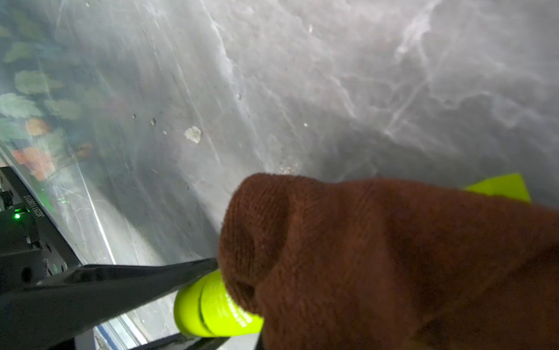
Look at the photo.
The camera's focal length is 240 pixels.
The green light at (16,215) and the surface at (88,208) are 17.9 cm apart.
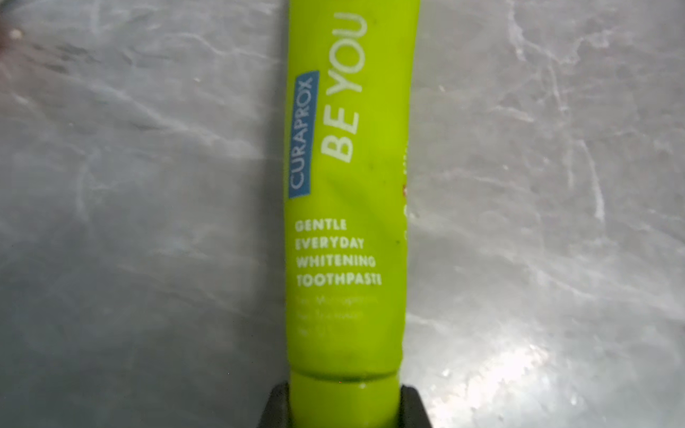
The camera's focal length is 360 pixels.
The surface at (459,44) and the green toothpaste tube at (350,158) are 6.4 cm apart.
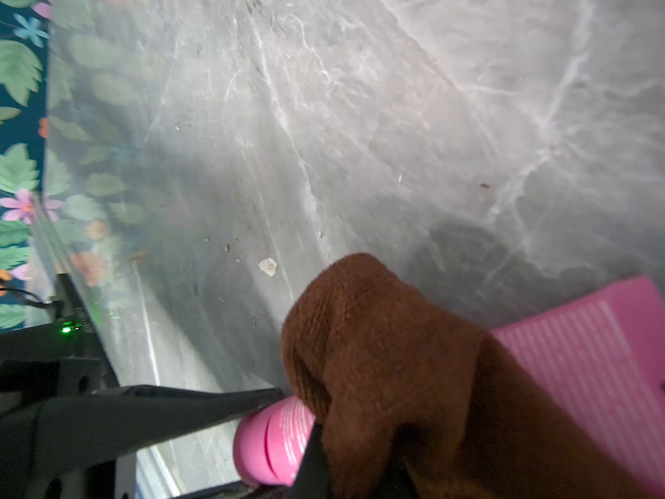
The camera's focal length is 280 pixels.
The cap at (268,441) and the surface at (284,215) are 8.8 cm apart.
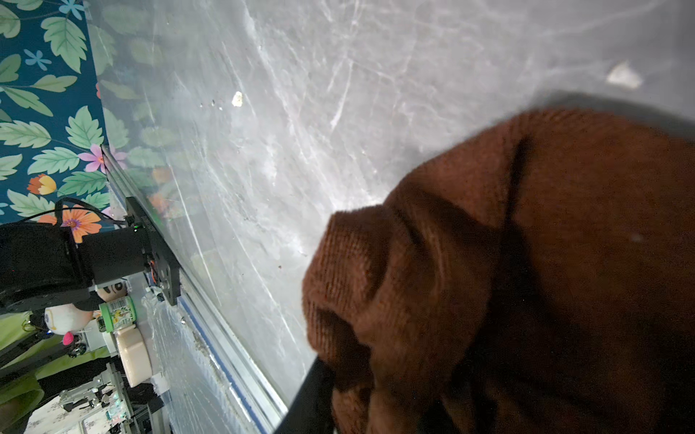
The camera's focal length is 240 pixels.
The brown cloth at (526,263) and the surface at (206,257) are 27.0 cm apart.
